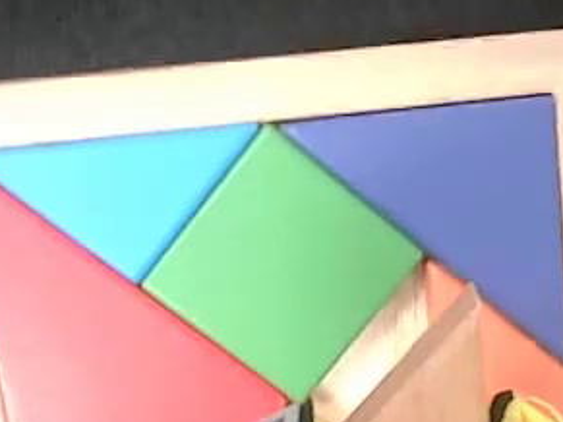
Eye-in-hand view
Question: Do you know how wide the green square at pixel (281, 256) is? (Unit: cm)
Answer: 3.6

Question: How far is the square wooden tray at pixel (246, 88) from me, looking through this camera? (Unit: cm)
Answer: 15.2

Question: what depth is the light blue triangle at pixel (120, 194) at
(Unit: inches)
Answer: 5.9

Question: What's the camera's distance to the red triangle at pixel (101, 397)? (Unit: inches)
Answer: 6.2

